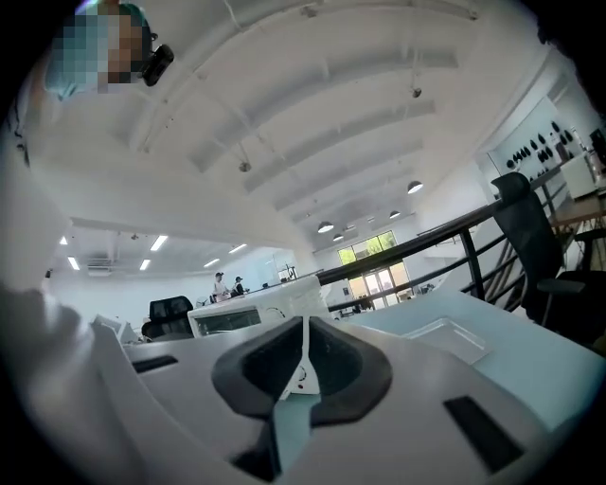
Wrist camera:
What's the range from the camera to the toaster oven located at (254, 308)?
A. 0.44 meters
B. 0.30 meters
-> B. 0.30 meters
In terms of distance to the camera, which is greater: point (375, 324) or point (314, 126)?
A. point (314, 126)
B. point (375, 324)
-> A. point (314, 126)
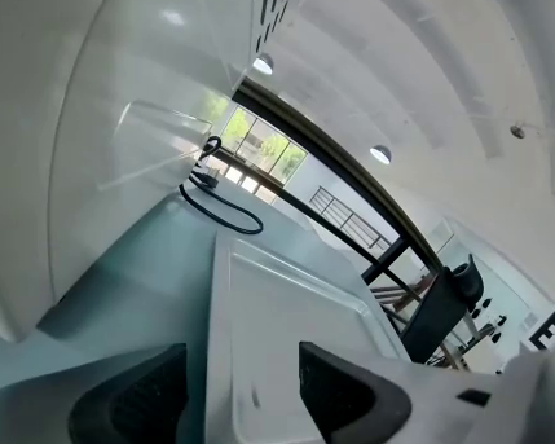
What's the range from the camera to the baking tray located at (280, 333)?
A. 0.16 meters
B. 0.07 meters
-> A. 0.16 meters
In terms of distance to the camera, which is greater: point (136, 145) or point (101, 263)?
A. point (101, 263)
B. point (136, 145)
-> A. point (101, 263)
